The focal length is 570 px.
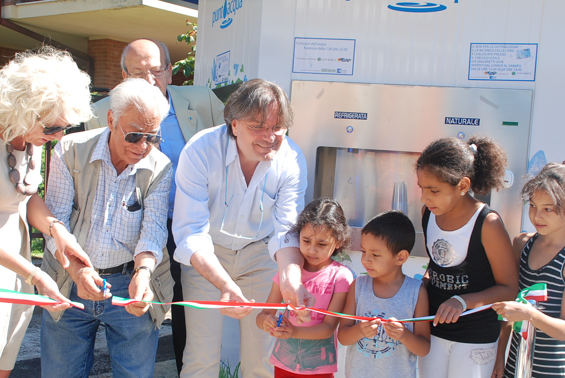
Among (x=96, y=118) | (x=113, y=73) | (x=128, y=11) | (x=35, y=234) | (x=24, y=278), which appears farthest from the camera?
(x=113, y=73)

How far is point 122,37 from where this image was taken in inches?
504

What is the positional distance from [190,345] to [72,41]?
12063 mm

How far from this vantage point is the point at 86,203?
8.73 ft

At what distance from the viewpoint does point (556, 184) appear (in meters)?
2.53

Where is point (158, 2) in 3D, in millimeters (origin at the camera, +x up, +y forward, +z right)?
(3232, 9847, -2144)

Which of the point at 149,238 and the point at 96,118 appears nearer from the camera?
the point at 149,238

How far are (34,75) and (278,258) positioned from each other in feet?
4.47

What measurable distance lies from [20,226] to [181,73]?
1039cm

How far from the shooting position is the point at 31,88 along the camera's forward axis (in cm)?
229

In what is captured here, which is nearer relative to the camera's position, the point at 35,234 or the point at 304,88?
the point at 304,88

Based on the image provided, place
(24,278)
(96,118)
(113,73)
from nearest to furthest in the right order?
(24,278)
(96,118)
(113,73)

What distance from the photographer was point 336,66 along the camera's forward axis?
3.48 metres

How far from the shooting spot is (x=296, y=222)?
114 inches

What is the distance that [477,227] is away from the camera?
100 inches

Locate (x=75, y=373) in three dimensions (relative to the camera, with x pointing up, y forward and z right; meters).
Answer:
(-0.88, 2.66, -0.99)

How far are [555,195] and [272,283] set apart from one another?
1.43 m

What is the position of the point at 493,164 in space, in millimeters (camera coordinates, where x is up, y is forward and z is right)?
(113, 2646, 975)

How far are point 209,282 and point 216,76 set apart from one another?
1.96 m

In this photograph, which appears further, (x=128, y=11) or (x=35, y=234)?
(x=128, y=11)

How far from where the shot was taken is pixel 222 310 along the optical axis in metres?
2.59

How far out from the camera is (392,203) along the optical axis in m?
3.43

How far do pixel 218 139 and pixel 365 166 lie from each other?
1014mm
